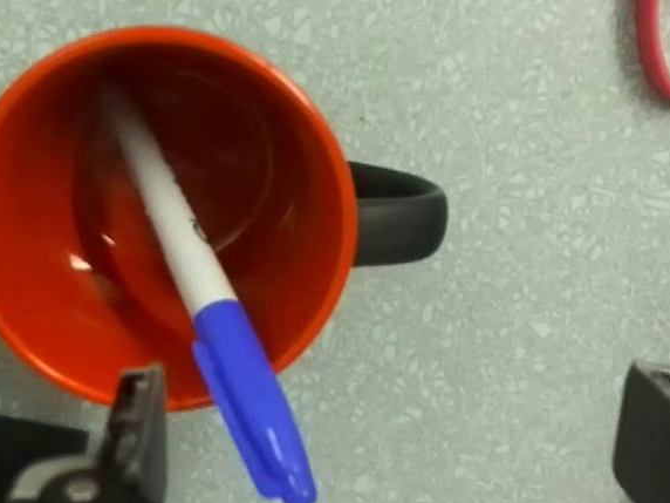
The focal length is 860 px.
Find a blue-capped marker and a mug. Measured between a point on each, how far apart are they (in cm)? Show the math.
Blue-capped marker: at (232, 359), depth ≈ 18.6 cm
Mug: at (305, 212), depth ≈ 22.9 cm
Difference across the image ≈ 4.1 cm
Depth difference = 22.9 - 18.6 = 4.3 cm
Distance = sqrt(difference across the image^2 + depth difference^2) = sqrt(4.1^2 + 4.3^2) = 5.9 cm
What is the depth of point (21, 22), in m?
0.259
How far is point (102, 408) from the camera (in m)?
0.305
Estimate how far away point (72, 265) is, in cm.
24.5
